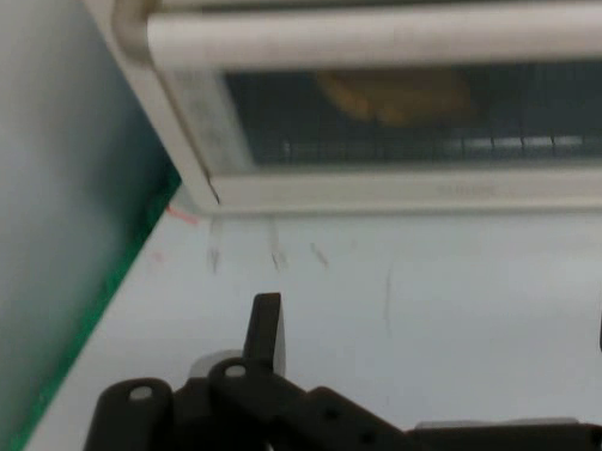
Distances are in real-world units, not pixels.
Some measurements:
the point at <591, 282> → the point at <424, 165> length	14.6 cm
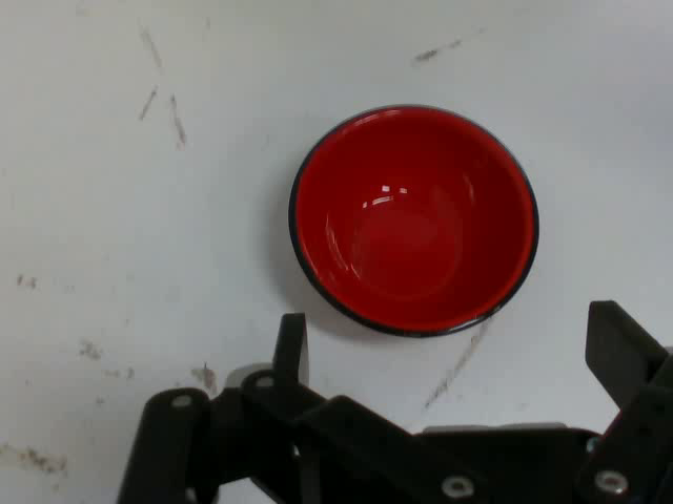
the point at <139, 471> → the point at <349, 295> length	22.3 cm
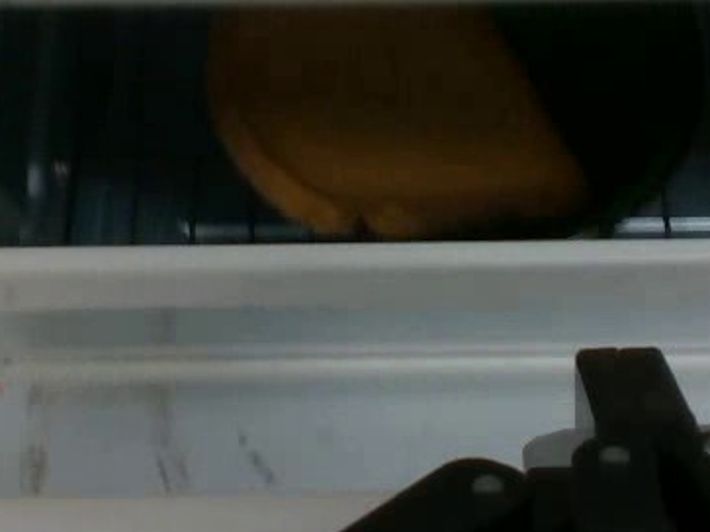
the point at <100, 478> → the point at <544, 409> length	18.7 cm
